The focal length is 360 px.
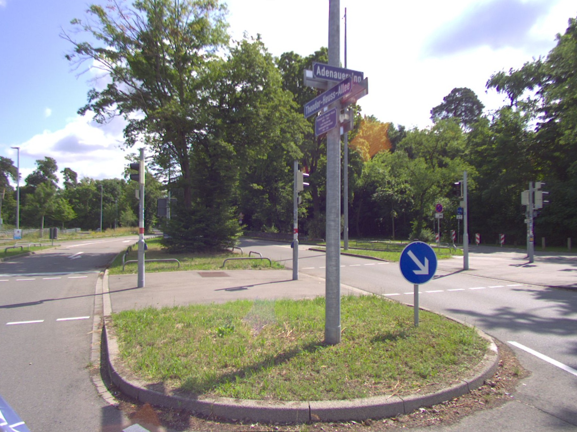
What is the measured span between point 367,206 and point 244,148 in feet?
120

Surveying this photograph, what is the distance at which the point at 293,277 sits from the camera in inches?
471

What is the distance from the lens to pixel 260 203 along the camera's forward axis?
54.1 meters

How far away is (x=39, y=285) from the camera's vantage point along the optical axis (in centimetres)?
1014

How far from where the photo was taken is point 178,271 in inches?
492

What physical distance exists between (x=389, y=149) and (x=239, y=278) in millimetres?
45183

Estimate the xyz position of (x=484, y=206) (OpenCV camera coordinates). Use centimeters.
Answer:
(1827, -89, 3447)

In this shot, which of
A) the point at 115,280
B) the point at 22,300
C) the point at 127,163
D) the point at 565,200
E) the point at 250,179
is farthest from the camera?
the point at 250,179

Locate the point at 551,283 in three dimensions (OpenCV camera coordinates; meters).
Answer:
(7.19, 1.82, 10.22)

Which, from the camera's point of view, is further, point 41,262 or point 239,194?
point 239,194

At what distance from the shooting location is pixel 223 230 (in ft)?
58.7

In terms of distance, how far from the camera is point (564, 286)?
9.75 m

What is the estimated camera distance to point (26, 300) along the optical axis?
25.4 feet

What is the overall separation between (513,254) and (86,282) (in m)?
25.4

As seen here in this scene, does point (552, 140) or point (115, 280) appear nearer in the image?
point (115, 280)

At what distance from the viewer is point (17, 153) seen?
3220cm

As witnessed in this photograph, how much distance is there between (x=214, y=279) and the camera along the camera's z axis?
430 inches

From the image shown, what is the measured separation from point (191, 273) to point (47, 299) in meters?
4.97

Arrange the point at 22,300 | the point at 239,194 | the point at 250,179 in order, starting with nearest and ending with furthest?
the point at 22,300 < the point at 239,194 < the point at 250,179

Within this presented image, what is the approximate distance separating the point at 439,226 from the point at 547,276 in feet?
102

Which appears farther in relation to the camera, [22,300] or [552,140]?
[552,140]

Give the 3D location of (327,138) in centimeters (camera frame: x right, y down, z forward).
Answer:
(47, -93, 443)

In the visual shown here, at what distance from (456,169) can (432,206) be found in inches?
145
